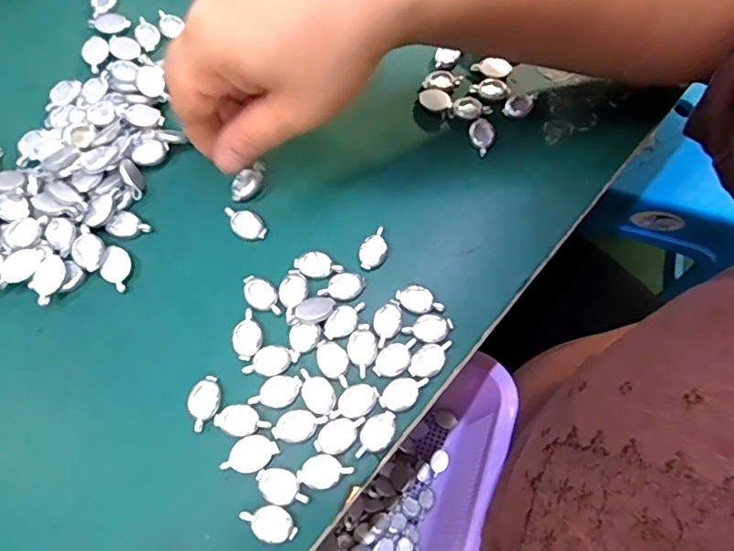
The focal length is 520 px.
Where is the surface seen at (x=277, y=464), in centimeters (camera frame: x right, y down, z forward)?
(-3.8, 8.1, 22.3)

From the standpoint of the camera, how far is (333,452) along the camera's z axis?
8.88 inches

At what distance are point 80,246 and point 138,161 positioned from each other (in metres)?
0.052

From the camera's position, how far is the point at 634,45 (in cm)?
24.1

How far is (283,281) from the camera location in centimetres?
25.2

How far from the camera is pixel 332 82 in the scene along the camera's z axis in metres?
0.204

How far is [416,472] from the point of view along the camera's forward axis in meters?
0.411

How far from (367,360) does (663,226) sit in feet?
1.719

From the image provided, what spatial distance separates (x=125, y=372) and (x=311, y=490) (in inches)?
3.89

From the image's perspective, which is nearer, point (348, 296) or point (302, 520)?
point (302, 520)

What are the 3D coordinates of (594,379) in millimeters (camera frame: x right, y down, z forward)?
(113, 52, 256)

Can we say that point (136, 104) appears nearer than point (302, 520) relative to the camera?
No

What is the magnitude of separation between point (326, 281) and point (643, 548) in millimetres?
169

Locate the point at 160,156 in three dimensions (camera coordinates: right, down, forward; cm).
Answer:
(-10.6, -6.1, 26.9)

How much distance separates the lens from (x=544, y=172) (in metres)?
0.284

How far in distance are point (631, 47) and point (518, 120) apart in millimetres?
66

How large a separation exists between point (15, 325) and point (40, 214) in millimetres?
53

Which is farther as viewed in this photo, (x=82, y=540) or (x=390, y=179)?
(x=390, y=179)

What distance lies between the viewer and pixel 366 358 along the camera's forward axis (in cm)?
24.1

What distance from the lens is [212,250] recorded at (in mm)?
259

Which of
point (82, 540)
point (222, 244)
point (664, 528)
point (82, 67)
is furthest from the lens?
point (82, 67)

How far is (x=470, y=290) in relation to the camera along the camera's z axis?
25.9 centimetres

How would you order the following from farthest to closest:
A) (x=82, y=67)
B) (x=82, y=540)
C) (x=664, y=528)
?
(x=82, y=67), (x=82, y=540), (x=664, y=528)
